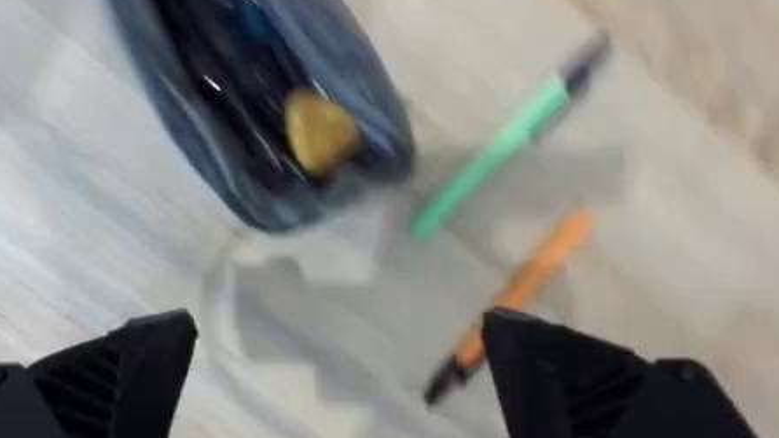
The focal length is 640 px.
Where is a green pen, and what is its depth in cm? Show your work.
Pixel: (568, 84)
Opposite edges: (415, 239), (608, 46)
Size in the image = sqrt((608 - 415)^2 + (239 - 46)^2) = 273 px
True size: about 14.6 cm
Distance = focal length * true size / size in the image = 640 * 14.6 / 273 = 34.2 cm
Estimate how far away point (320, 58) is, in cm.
26.7
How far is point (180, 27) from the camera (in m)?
0.315
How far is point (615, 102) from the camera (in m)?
0.349
